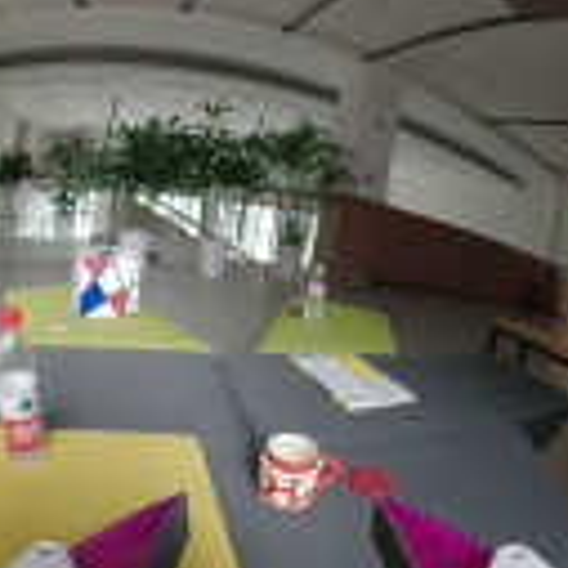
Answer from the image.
how far is pixel 136,342 from pixel 288,297 in real life
[cm] Answer in JSON.
=> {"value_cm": 300}
If I'm looking through this camera, how far away is pixel 547,109 in cm? Answer in JSON.
=> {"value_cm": 381}
Identify whichever of pixel 136,342 and pixel 20,373 lies farther from the camera. Answer in JSON.
=> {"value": "pixel 136,342"}
What distance separates pixel 194,51 from the camera in cm? Answer in JSON.
=> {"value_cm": 481}
